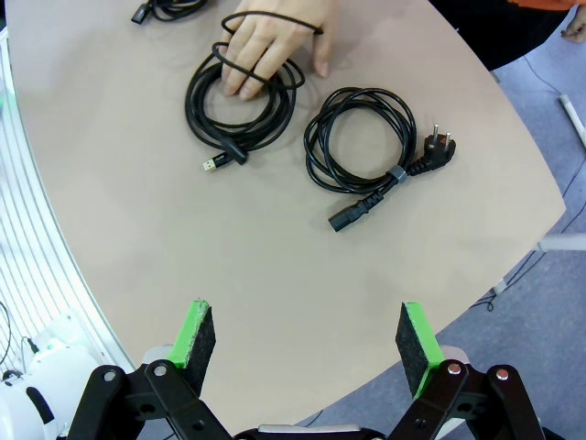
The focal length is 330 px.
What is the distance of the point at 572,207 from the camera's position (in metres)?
1.228

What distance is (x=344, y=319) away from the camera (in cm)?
35.9

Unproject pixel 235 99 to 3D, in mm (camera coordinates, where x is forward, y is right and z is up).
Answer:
(367, -68, 152)

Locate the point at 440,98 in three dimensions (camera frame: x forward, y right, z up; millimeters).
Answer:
(365, 183, 162)

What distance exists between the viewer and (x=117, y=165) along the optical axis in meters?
0.366

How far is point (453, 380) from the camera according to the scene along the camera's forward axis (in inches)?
3.18

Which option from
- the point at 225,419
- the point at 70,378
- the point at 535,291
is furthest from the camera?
the point at 535,291

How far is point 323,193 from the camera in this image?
363 mm

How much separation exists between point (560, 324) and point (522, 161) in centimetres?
145.6

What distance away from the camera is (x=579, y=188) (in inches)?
48.49

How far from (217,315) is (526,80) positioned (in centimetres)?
176.5

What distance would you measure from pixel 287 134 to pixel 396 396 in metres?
1.281

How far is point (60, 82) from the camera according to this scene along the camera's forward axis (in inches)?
14.62

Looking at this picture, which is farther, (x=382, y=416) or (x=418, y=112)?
(x=382, y=416)

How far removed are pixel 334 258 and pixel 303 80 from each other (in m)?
0.203

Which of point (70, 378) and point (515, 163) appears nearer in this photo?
point (515, 163)

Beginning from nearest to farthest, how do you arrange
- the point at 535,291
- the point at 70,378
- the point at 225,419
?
the point at 225,419 → the point at 70,378 → the point at 535,291

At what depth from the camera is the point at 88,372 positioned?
465 mm

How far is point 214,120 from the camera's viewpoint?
14.41 inches

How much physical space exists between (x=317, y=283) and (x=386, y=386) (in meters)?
1.133

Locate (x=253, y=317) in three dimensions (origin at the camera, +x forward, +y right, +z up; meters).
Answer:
(0.359, -0.045, -0.098)

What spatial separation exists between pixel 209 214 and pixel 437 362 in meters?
0.309
